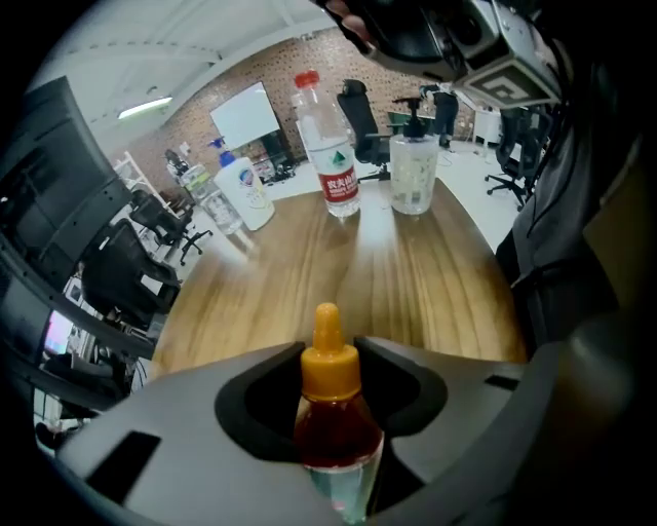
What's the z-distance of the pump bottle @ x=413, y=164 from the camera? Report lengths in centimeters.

roughly 19.7 centimeters

